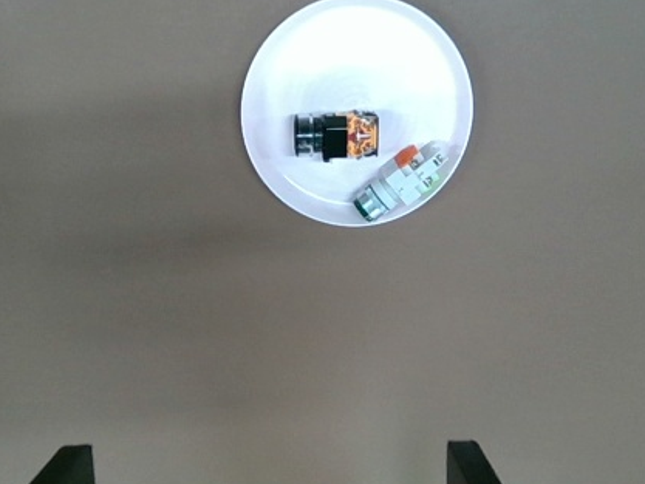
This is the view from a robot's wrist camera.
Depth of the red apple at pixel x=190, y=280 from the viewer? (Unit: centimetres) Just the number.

Red apple not found.

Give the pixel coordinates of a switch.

x=404, y=178

